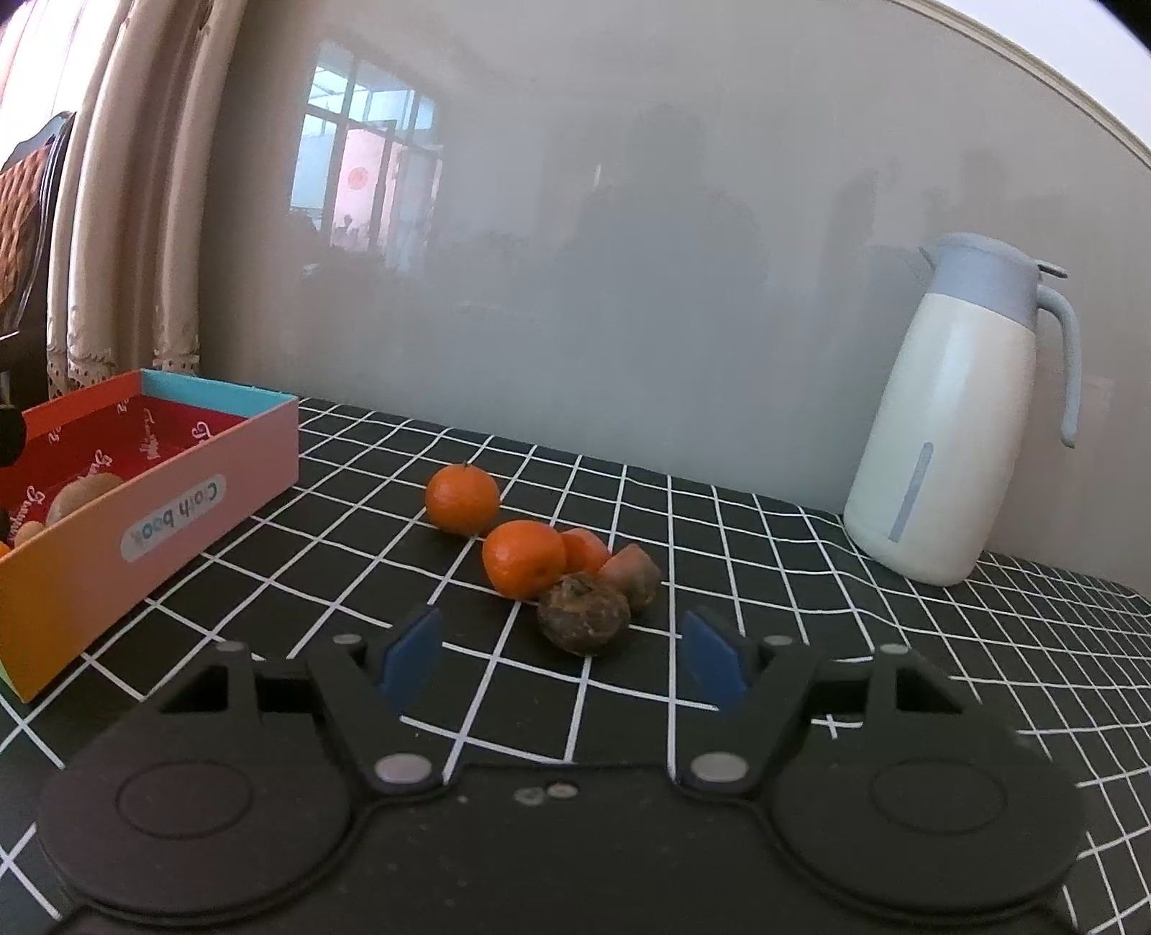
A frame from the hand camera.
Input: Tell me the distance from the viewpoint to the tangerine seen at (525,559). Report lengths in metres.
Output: 0.238 metres
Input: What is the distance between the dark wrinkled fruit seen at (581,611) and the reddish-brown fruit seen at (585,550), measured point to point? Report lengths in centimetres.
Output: 4.4 centimetres
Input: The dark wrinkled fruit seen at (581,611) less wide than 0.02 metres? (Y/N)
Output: N
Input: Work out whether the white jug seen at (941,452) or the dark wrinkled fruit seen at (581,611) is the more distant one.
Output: The white jug
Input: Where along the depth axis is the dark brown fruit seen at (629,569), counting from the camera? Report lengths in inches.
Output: 9.8 inches
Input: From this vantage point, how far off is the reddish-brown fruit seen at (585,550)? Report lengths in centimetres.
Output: 25.7 centimetres
